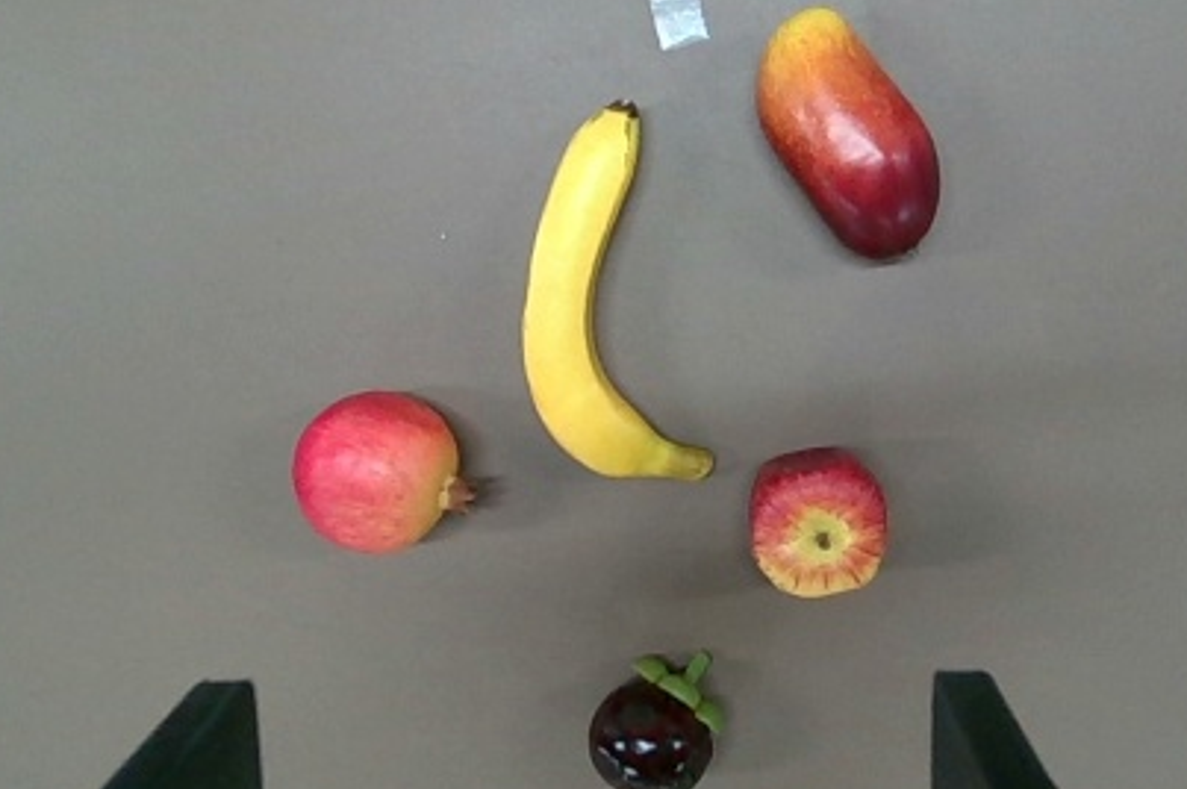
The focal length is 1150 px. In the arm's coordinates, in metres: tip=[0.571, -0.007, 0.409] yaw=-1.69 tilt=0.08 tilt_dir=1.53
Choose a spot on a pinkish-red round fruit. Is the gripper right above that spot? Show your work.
Pinkish-red round fruit: at (375, 463)
Where the gripper would land: (723, 316)
Gap right in the picture ≈ -0.159 m
Gap up in the picture ≈ -0.058 m
Picture right, in the arm's axes = (cos(yaw), sin(yaw)) = (cos(-1.69), sin(-1.69)) = (-0.119, -0.993)
Picture up, in the arm's axes = (-sin(yaw), cos(yaw)) = (0.993, -0.119)
Move = gap right * picture right + gap up * picture up = -0.159 * (-0.119, -0.993) + (-0.058) * (0.993, -0.119) = (-0.039, 0.165) m
Goal = tip + move = (0.571, -0.007) + (-0.039, 0.165) = (0.532, 0.158) m
Length of the move = sqrt((-0.039)^2 + 0.165^2) = 0.170 m
Lined up (within 0.02 m)? 0.170 >= 0.02, so no
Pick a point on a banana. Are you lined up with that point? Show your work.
Banana: at (584, 407)
Where the gripper would land: (723, 316)
Gap right in the picture ≈ -0.067 m
Gap up in the picture ≈ -0.039 m
Picture right, in the arm's axes = (cos(yaw), sin(yaw)) = (cos(-1.69), sin(-1.69)) = (-0.119, -0.993)
Picture up, in the arm's axes = (-sin(yaw), cos(yaw)) = (0.993, -0.119)
Move = gap right * picture right + gap up * picture up = -0.067 * (-0.119, -0.993) + (-0.039) * (0.993, -0.119) = (-0.031, 0.071) m
Goal = tip + move = (0.571, -0.007) + (-0.031, 0.071) = (0.540, 0.064) m
Length of the move = sqrt((-0.031)^2 + 0.071^2) = 0.077 m
Lined up (within 0.02 m)? 0.077 >= 0.02, so no
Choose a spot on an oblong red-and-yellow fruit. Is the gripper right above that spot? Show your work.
Oblong red-and-yellow fruit: at (846, 128)
Where the gripper would land: (723, 316)
Gap right in the picture ≈ 0.059 m
Gap up in the picture ≈ 0.092 m
Picture right, in the arm's axes = (cos(yaw), sin(yaw)) = (cos(-1.69), sin(-1.69)) = (-0.119, -0.993)
Picture up, in the arm's axes = (-sin(yaw), cos(yaw)) = (0.993, -0.119)
Move = gap right * picture right + gap up * picture up = 0.059 * (-0.119, -0.993) + 0.092 * (0.993, -0.119) = (0.084, -0.070) m
Goal = tip + move = (0.571, -0.007) + (0.084, -0.070) = (0.655, -0.077) m
Length of the move = sqrt(0.084^2 + (-0.070)^2) = 0.109 m
Lined up (within 0.02 m)? 0.109 >= 0.02, so no
